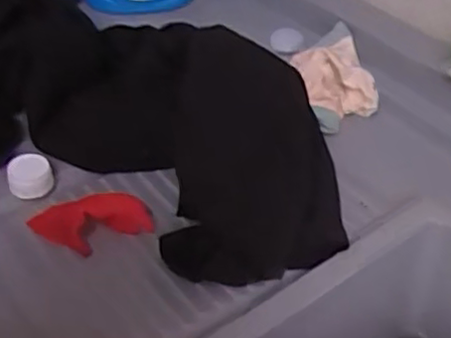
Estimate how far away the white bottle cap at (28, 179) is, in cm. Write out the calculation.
Edge pixels: (6, 177), (55, 177)
Physical size ≈ 4.6 cm
Size in pixels = 55 - 6 = 49 px
Focal length ≈ 690 px
Distance from the camera = focal length × physical size / size in pixels = 690 × 4.6 / 49 = 64.8 cm
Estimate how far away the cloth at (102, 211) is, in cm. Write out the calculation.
Edge pixels: (41, 236), (144, 202)
Physical size ≈ 9.9 cm
Size in pixels = √((144 - 41)² + (236 - 202)²) = 108 px
Distance from the camera = focal length × physical size / size in pixels = 690 × 9.9 / 108 = 63.2 cm
